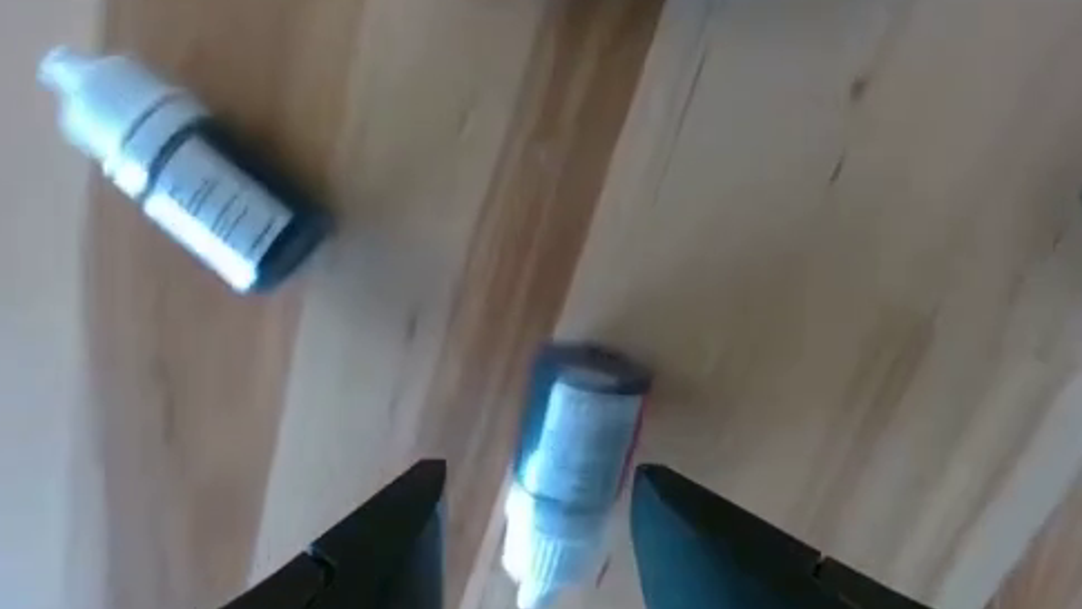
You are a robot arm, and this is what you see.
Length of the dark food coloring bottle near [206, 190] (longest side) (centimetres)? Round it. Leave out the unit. 5
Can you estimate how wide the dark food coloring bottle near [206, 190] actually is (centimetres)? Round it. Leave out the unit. 2
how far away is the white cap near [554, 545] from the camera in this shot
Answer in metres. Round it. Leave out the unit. 0.12
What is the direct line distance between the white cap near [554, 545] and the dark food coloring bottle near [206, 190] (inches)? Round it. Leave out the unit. 3
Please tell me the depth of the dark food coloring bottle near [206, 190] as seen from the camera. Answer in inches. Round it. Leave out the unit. 4
